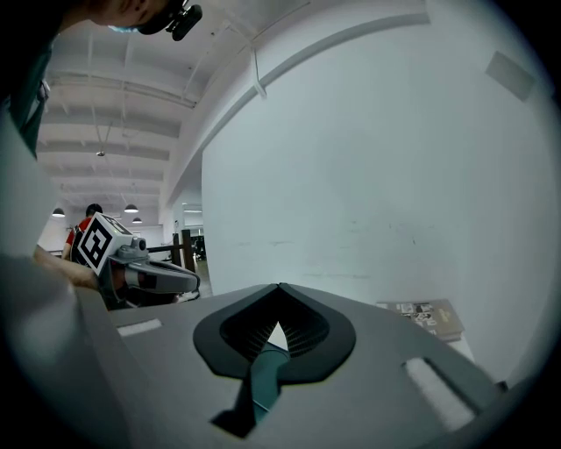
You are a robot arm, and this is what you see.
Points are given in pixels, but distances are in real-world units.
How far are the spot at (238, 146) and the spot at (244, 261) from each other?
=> 796 mm.
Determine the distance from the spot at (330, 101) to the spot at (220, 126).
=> 1025 mm.
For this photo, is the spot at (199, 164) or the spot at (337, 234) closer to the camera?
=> The spot at (337, 234).
